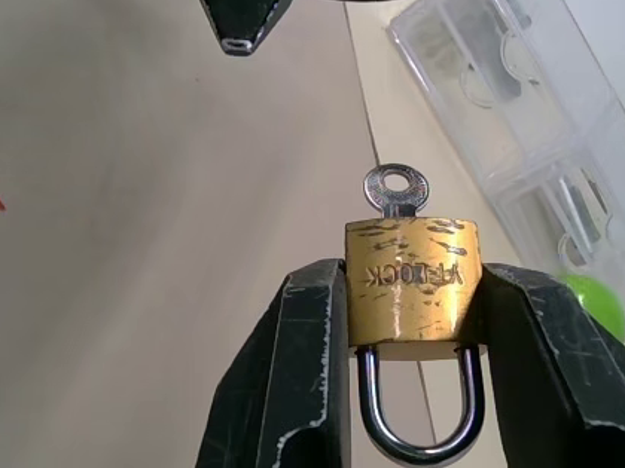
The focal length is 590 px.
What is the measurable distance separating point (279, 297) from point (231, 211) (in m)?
0.195

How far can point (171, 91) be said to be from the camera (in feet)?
0.936

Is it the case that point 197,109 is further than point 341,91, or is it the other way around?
point 341,91

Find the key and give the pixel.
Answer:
(398, 190)

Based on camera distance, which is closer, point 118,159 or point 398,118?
point 118,159

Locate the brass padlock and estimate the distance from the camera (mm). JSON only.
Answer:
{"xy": [412, 281], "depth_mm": 95}

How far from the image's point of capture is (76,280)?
0.218 metres

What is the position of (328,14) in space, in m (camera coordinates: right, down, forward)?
(0.012, -0.155, 0.418)

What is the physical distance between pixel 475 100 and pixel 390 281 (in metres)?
0.373

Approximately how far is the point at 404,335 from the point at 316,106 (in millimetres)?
290

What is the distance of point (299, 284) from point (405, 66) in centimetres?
39.6

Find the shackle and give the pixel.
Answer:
[418,406]

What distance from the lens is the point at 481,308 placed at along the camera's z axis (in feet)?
0.316

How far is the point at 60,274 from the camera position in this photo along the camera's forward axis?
0.707 ft

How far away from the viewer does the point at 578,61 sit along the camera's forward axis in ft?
1.728

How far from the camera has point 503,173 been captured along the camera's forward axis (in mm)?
441

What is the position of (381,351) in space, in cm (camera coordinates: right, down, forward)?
(1.2, 2.0, 9.8)

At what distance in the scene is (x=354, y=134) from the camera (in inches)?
15.04

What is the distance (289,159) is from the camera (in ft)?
1.070
